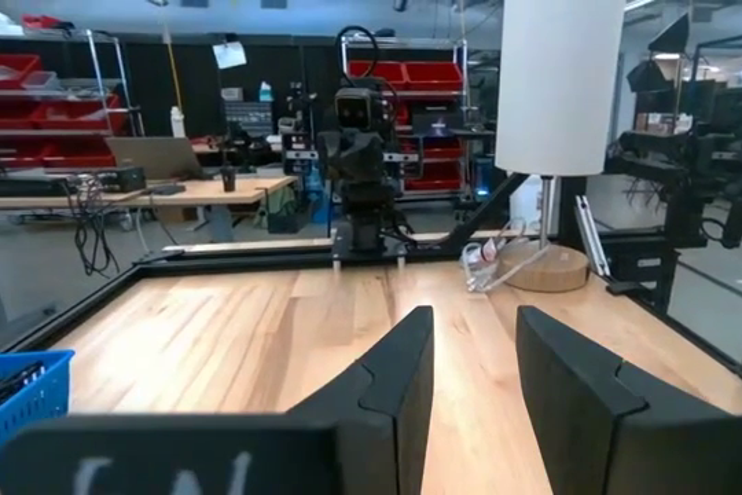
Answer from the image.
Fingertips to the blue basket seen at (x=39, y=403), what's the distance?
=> 16.1 inches.
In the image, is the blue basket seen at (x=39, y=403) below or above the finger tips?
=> Below.
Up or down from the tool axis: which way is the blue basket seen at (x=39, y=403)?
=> Down.
